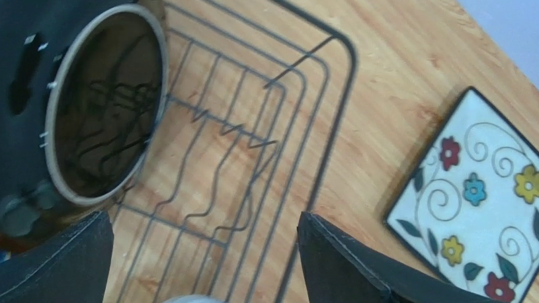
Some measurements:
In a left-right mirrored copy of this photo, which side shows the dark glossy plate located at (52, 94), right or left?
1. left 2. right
2
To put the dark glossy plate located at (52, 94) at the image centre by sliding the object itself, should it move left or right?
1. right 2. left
1
